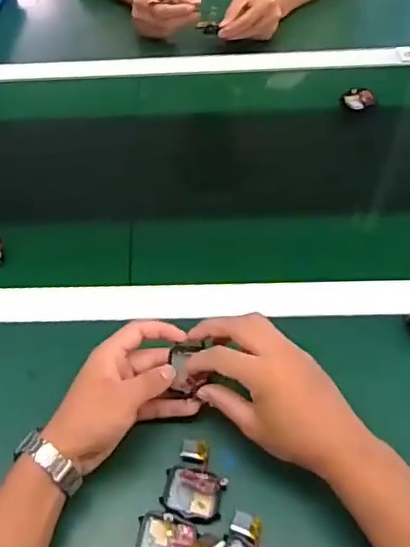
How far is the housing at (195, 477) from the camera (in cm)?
47.6
